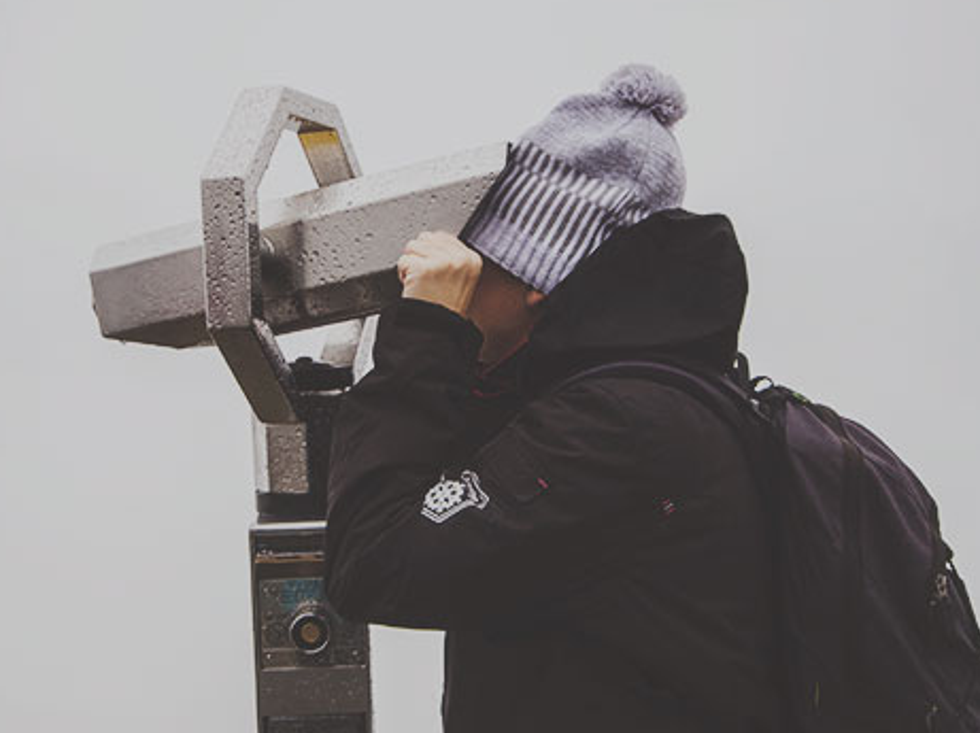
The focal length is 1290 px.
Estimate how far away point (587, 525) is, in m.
0.998
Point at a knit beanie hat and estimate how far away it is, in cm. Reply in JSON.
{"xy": [583, 177], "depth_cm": 111.7}
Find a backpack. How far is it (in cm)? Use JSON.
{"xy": [857, 644], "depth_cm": 104.2}
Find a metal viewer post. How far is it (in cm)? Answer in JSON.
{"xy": [294, 464], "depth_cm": 142.2}
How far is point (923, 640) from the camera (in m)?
1.070
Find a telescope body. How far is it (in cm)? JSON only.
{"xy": [294, 253], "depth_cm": 129.9}
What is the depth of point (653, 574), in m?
1.023
